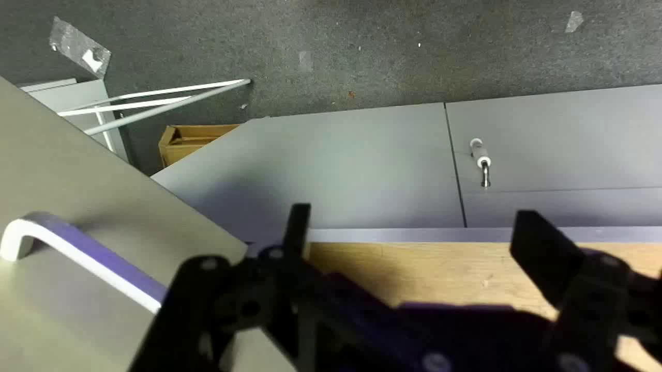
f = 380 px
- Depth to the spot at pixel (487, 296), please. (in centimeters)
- 47.3 cm
